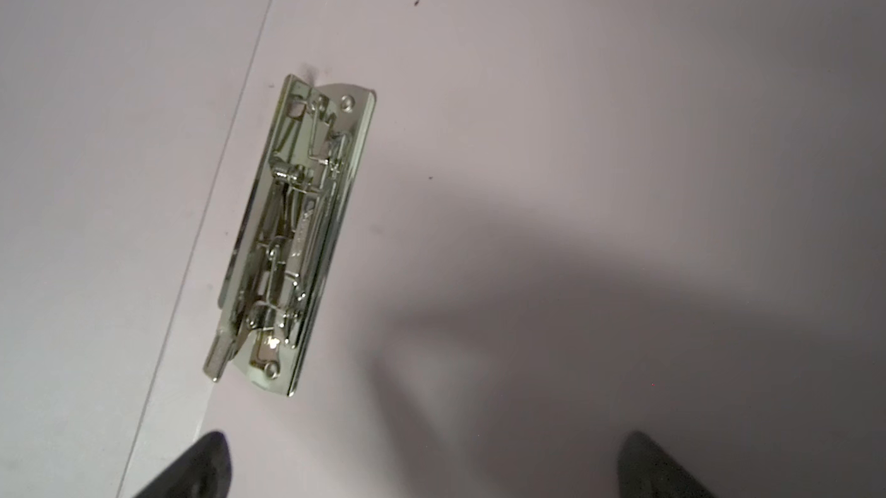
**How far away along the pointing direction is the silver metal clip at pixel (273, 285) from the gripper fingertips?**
6.3 cm

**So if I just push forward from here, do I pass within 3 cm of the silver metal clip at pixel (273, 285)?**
Nope

